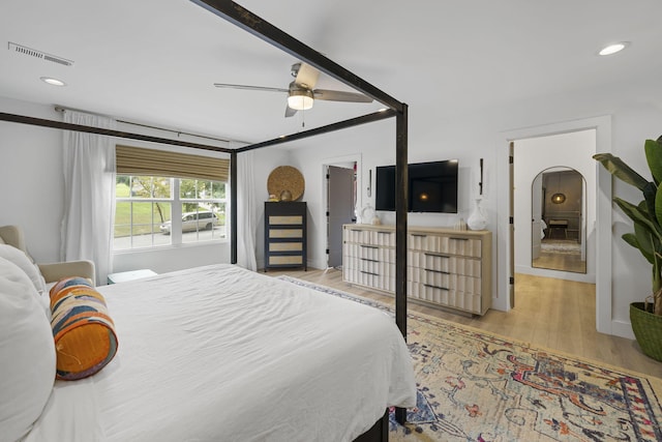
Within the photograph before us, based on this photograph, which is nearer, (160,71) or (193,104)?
(160,71)

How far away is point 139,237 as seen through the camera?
158 inches

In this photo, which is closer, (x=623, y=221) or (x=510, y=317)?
(x=623, y=221)

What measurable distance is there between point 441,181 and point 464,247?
3.21ft

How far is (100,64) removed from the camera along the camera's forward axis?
90.5 inches

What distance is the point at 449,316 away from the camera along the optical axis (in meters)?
3.20

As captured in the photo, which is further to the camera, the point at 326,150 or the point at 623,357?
the point at 326,150

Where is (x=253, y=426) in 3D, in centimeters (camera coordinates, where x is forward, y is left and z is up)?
(81, 22, -60)

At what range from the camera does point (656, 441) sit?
1.47 meters

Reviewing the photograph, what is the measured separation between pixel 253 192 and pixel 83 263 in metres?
2.87

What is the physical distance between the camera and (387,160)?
4.32m

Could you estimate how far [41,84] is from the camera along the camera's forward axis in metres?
2.69

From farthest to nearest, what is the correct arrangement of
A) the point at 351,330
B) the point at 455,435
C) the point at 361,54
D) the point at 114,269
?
the point at 114,269, the point at 361,54, the point at 455,435, the point at 351,330

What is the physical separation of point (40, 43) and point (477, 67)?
3.36 metres

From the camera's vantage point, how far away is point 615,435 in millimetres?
1517

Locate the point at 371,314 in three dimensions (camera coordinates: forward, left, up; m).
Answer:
(1.45, -0.21, -0.48)

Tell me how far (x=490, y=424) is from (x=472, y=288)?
171 centimetres

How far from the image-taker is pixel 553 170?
15.7 ft

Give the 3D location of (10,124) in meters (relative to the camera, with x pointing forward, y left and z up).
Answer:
(3.08, 3.54, 1.06)

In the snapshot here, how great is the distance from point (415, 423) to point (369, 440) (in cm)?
49

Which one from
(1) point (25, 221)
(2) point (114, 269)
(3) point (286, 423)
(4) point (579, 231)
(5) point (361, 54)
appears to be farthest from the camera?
(4) point (579, 231)

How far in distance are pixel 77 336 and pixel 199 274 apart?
1329mm

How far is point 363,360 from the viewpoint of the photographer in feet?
3.94
